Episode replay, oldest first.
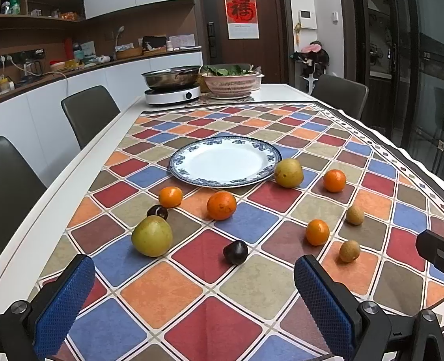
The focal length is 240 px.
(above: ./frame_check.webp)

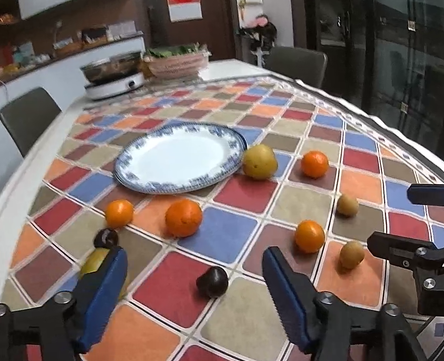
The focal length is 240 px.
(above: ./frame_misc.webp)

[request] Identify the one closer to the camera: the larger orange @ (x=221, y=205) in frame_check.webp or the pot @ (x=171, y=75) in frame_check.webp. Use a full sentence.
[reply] Looking at the larger orange @ (x=221, y=205) in frame_check.webp and the pot @ (x=171, y=75) in frame_check.webp, the camera sits closer to the larger orange.
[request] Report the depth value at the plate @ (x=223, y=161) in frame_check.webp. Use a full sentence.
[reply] The distance between the lens and the plate @ (x=223, y=161) in frame_check.webp is 19.0 inches.
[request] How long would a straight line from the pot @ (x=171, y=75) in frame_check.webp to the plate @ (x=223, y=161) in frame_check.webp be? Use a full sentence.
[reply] As the crow flies, the pot @ (x=171, y=75) in frame_check.webp to the plate @ (x=223, y=161) in frame_check.webp is 23.7 inches.
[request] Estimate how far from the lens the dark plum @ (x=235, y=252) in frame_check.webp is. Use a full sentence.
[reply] The scene depth at the dark plum @ (x=235, y=252) in frame_check.webp is 10.1 inches.
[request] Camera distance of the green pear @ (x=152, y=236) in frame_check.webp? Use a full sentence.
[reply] Relative to the camera, the green pear @ (x=152, y=236) in frame_check.webp sits at a depth of 10.1 inches.
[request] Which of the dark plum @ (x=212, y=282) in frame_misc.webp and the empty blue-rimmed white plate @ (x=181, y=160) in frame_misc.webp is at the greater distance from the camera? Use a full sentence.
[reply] Comparing the empty blue-rimmed white plate @ (x=181, y=160) in frame_misc.webp and the dark plum @ (x=212, y=282) in frame_misc.webp, the more distant object is the empty blue-rimmed white plate.
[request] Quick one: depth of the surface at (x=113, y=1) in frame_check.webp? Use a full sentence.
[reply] In camera coordinates, the surface at (x=113, y=1) in frame_check.webp has a depth of 60.7 inches.
